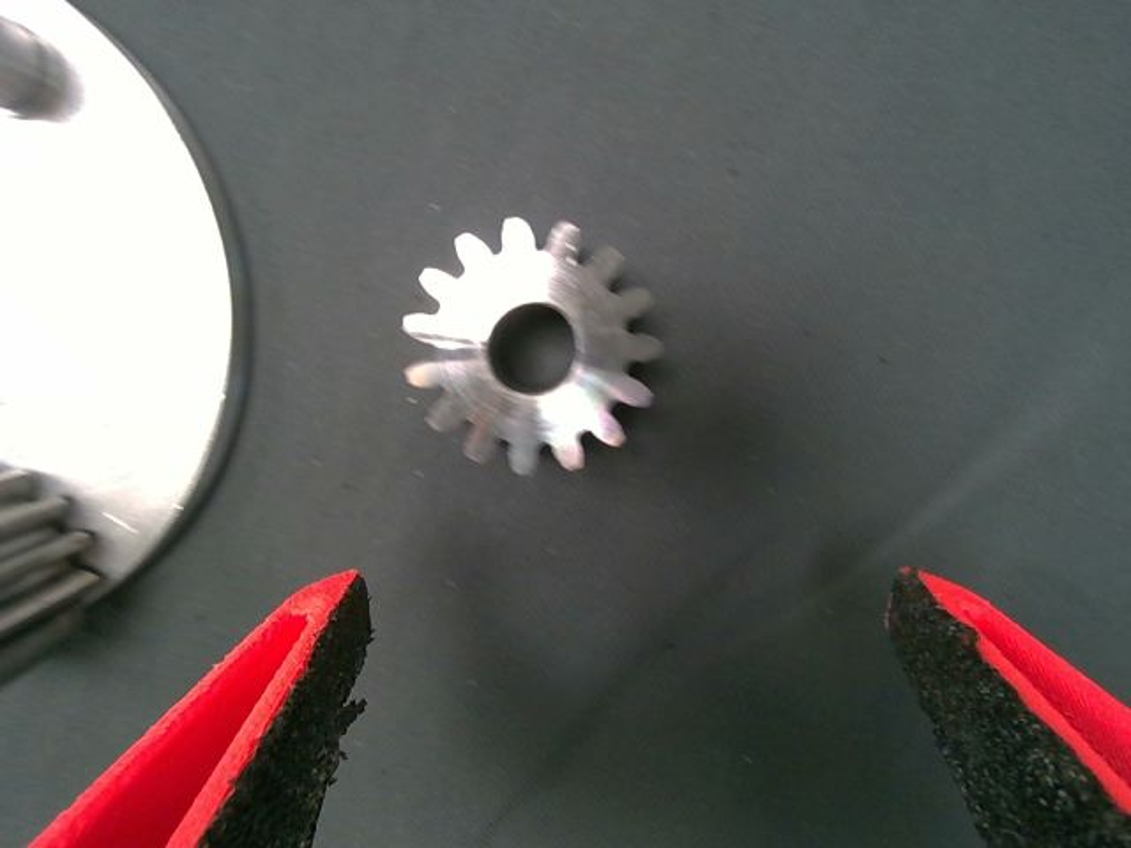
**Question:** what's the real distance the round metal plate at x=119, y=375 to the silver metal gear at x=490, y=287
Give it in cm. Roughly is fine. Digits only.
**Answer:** 8

